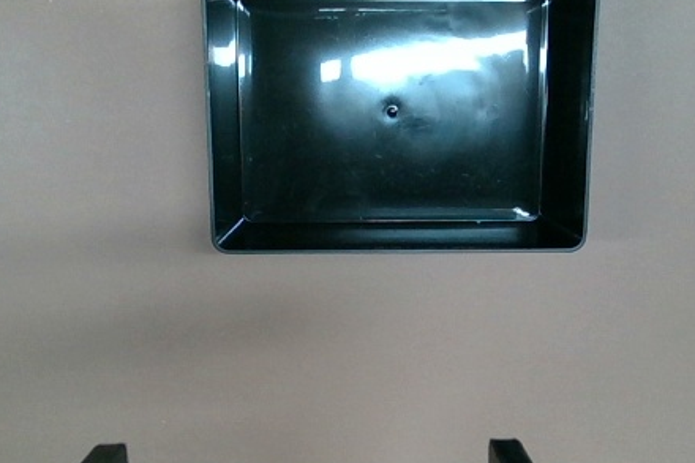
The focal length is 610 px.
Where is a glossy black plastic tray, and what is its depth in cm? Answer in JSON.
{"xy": [400, 101], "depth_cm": 59.6}
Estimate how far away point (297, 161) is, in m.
0.61
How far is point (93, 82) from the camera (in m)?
0.59
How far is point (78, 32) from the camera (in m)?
0.58
